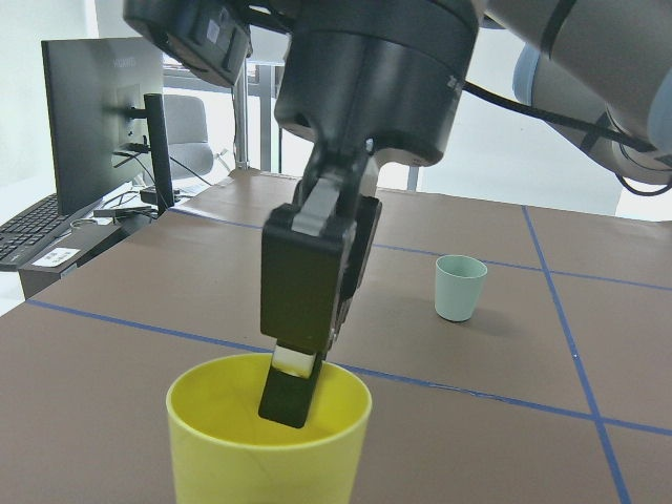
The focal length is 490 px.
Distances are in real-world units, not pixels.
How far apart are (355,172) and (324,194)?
0.066ft

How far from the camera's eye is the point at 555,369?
0.667m

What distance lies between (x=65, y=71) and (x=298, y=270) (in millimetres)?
887

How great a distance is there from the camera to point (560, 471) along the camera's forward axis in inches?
20.02

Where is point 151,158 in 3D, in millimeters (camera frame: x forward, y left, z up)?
(1253, 474, 247)

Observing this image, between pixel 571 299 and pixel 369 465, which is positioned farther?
pixel 571 299

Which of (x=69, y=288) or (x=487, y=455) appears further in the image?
(x=69, y=288)

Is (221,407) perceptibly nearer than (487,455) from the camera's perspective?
Yes

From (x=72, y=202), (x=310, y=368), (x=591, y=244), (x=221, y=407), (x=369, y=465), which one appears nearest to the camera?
(x=310, y=368)

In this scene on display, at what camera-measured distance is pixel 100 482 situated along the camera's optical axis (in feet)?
1.506

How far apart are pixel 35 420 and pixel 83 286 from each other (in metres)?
0.297

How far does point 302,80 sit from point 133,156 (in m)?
1.078

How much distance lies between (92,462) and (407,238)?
724 mm

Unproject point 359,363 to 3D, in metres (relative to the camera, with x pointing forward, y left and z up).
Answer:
(0.647, -0.031, -0.146)

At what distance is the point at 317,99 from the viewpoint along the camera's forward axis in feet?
0.685

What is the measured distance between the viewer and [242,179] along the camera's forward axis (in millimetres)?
1333

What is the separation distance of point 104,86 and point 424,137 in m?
0.991

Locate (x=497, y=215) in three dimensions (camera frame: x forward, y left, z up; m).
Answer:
(1.208, -0.399, 0.095)

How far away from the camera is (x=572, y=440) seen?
0.549 meters

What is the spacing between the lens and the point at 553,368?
0.670 meters

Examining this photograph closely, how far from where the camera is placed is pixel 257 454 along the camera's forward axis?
201 mm

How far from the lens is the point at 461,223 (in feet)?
3.758

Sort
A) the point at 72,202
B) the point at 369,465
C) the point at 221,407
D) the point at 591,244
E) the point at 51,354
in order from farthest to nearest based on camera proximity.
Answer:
1. the point at 591,244
2. the point at 72,202
3. the point at 51,354
4. the point at 369,465
5. the point at 221,407
